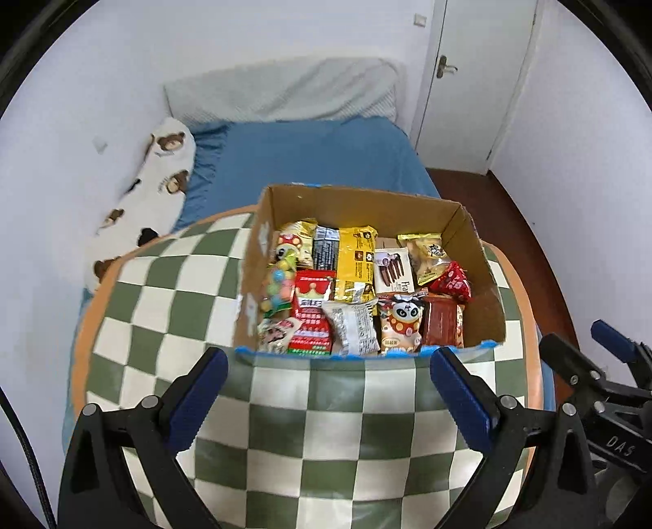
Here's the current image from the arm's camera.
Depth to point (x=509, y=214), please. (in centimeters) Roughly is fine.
168 centimeters or so.

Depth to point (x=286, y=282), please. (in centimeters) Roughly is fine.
33 centimeters or so.

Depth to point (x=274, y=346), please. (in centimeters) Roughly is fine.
30 centimeters or so.

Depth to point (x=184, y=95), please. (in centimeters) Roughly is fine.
107 centimeters or so.

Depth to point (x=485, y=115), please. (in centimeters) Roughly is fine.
138 centimeters or so.

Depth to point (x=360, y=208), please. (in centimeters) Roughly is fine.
39 centimeters or so.

